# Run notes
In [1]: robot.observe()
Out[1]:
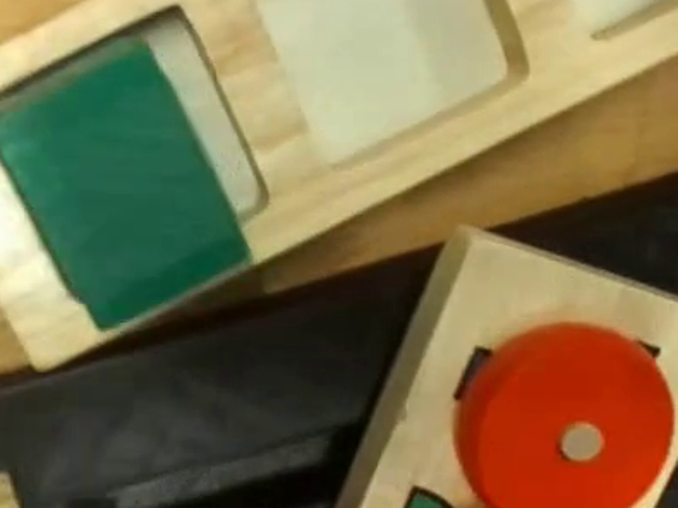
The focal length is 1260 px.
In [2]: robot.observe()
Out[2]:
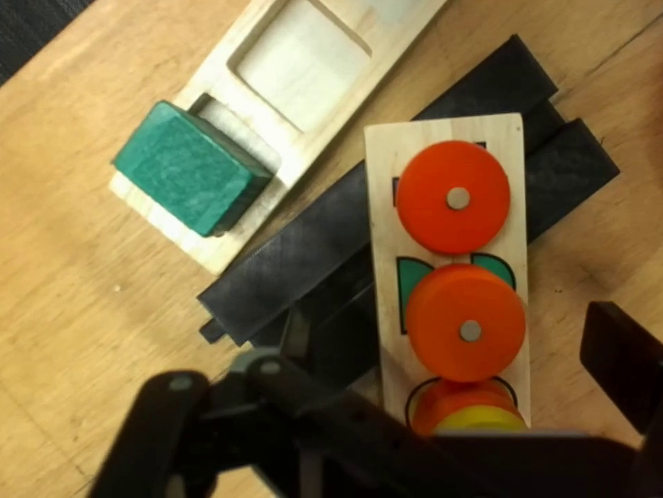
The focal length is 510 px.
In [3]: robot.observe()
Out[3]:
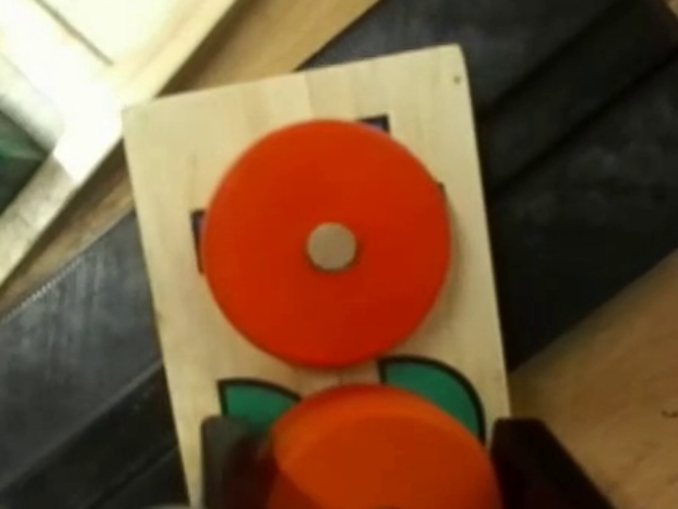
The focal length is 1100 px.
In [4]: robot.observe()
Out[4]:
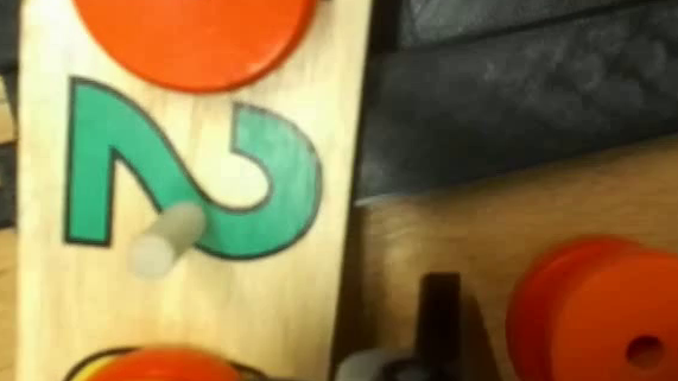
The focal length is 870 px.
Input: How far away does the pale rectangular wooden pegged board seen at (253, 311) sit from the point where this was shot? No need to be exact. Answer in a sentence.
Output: The photo places the pale rectangular wooden pegged board seen at (253, 311) at a depth of 153 millimeters.
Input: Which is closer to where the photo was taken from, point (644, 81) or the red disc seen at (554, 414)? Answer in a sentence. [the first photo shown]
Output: Of point (644, 81) and the red disc seen at (554, 414), the lower depth value goes to the red disc seen at (554, 414).
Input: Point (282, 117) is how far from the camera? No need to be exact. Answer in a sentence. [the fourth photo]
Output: The distance between the lens and point (282, 117) is 146 millimeters.
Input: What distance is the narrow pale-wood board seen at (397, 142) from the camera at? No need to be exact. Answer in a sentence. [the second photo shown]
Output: The narrow pale-wood board seen at (397, 142) lies at roughly 170 millimeters from the camera.
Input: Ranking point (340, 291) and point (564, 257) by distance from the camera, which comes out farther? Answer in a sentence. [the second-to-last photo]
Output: Of point (340, 291) and point (564, 257), the more distant from the viewpoint is point (564, 257).
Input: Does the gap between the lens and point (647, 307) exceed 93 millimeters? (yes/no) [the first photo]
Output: yes
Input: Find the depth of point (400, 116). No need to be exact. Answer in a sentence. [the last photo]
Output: The z-distance from the camera to point (400, 116) is 157 millimeters.
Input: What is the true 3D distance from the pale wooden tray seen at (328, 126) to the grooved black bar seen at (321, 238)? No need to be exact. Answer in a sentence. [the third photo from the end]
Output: A straight line from the pale wooden tray seen at (328, 126) to the grooved black bar seen at (321, 238) would be 42 millimeters long.
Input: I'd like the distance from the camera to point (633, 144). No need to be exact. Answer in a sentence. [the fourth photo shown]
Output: Measured from the camera, point (633, 144) is 155 millimeters away.
